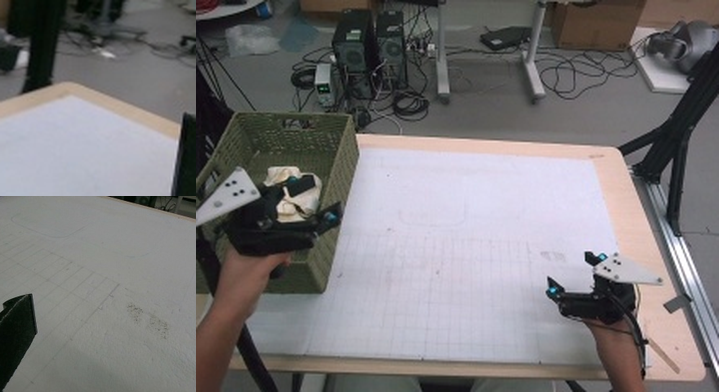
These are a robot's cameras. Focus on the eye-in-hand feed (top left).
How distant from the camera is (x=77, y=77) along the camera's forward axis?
9.109ft

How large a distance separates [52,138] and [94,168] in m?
0.087

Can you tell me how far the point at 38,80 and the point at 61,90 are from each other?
862 millimetres

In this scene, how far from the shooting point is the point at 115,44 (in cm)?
365.7

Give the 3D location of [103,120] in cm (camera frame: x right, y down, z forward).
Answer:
(0.6, 3.7, 69.9)

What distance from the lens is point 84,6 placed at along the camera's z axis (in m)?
4.084

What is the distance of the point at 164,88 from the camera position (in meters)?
2.879

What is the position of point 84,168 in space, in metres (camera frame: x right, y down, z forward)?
(-0.019, 0.092, 0.551)

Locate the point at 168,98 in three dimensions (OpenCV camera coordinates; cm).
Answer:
(40.3, 0.3, 272.2)

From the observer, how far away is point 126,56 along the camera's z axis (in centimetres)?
340.0

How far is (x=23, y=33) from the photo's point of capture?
332.4cm

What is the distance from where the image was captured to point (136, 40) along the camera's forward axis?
3.887m

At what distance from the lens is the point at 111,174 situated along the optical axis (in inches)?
21.74

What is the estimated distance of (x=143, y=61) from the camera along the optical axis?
10.933 feet
